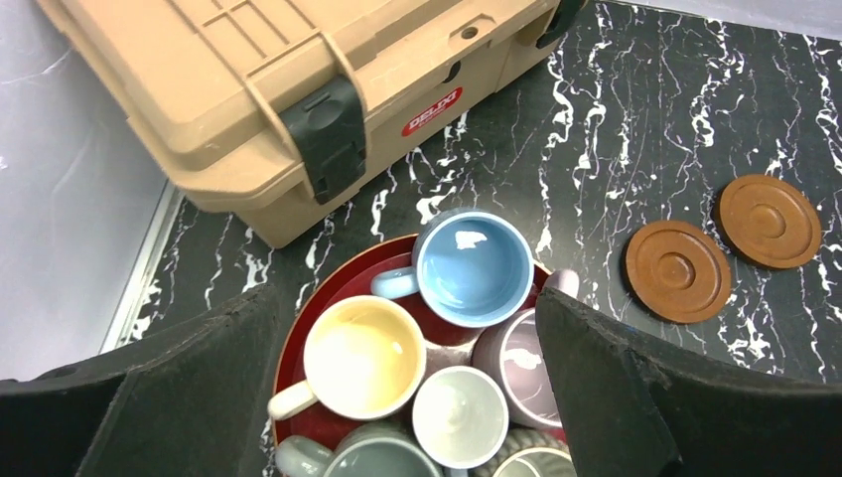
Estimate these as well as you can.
(1) In this photo, with respect to the tan toolbox near (279,93), does the blue mug near (469,273) appear left or right?
Solution: right
(2) Toward the tan toolbox near (279,93), how far does the small pale grey mug near (378,451) need to go in each camera direction: left/right, up/down, forward/back?
Solution: 53 millimetres left / 234 millimetres up / 54 millimetres back
(3) Is 400 millimetres forward too far, in the sense that the gripper's fingertips would go past the blue mug near (469,273)?
Solution: yes
